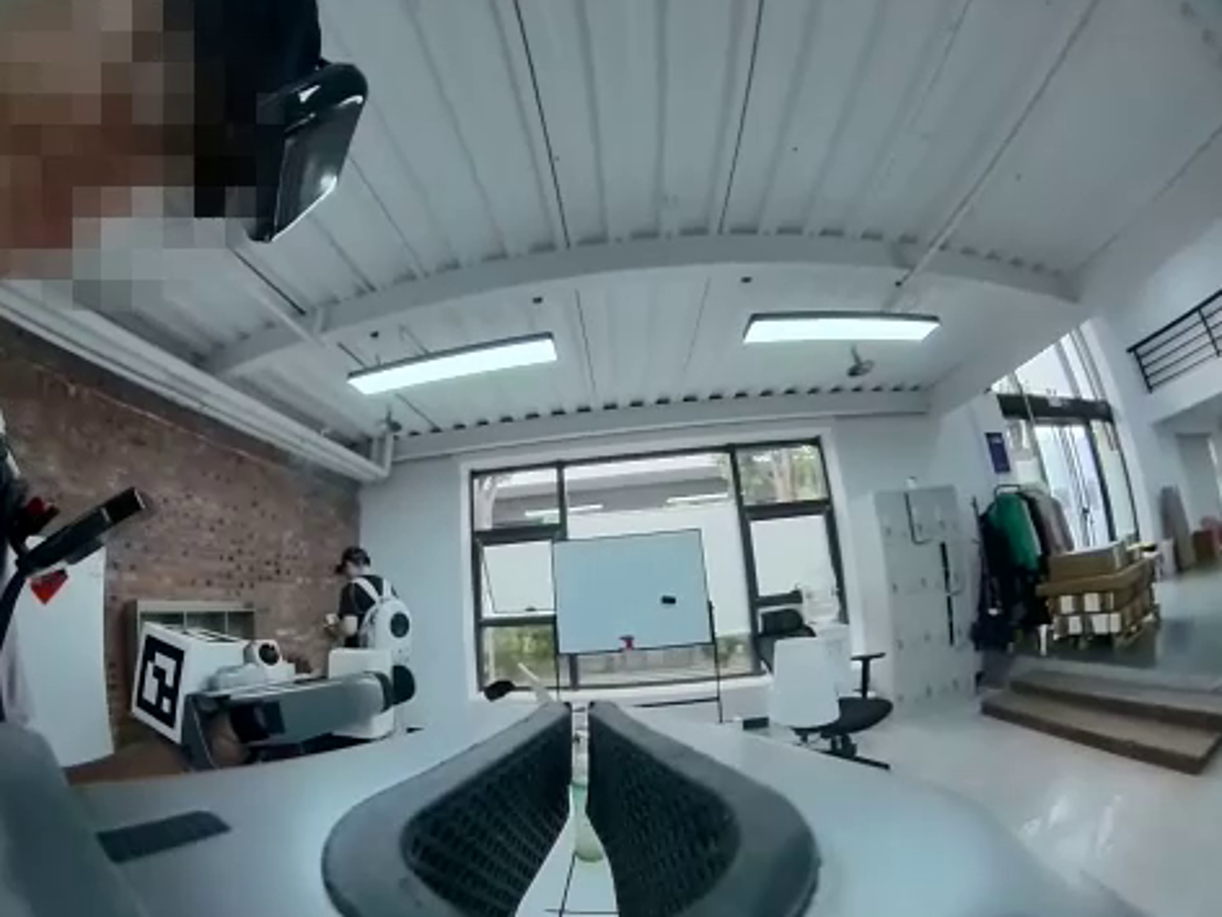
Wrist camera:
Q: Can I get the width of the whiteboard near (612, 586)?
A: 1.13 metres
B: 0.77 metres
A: A: 1.13 metres
